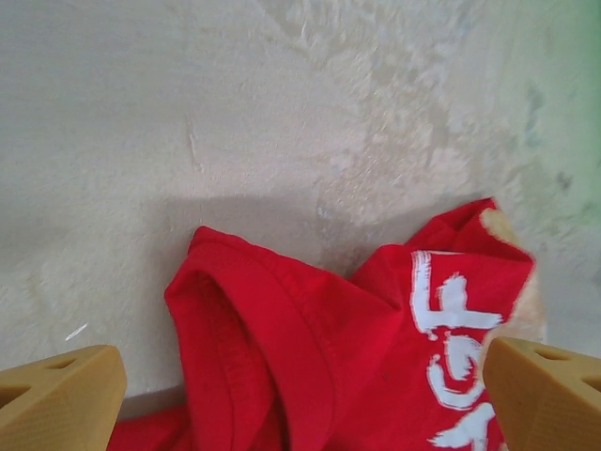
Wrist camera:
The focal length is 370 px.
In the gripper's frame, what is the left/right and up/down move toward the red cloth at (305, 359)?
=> Right 0.2cm, then down 3.8cm
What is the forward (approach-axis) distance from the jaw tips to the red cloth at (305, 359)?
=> 3.6cm
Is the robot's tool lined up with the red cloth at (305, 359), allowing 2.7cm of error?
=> No
